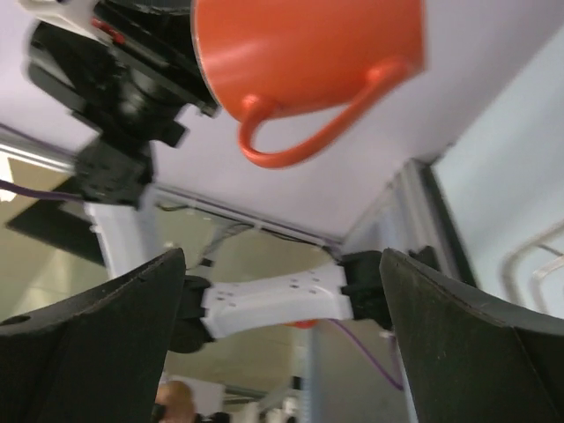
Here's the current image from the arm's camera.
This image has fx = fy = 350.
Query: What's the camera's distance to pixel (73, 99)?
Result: 28.8 centimeters
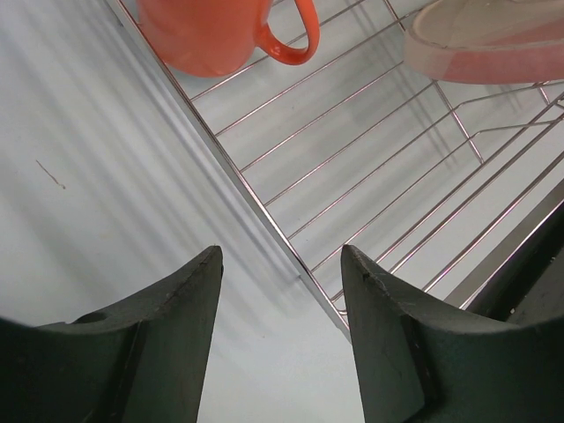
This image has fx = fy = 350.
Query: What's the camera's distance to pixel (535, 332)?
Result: 4.0 centimeters
